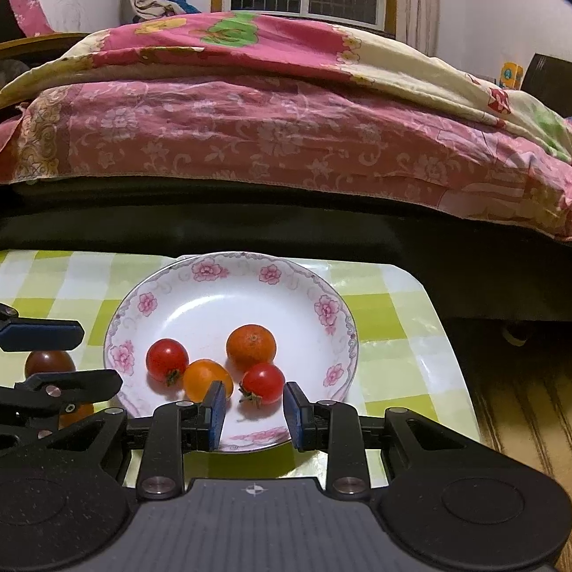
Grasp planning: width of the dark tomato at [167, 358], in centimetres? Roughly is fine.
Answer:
~3 centimetres
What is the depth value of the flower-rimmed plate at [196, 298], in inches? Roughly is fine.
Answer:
~11 inches
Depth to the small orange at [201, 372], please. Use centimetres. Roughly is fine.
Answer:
~20 centimetres
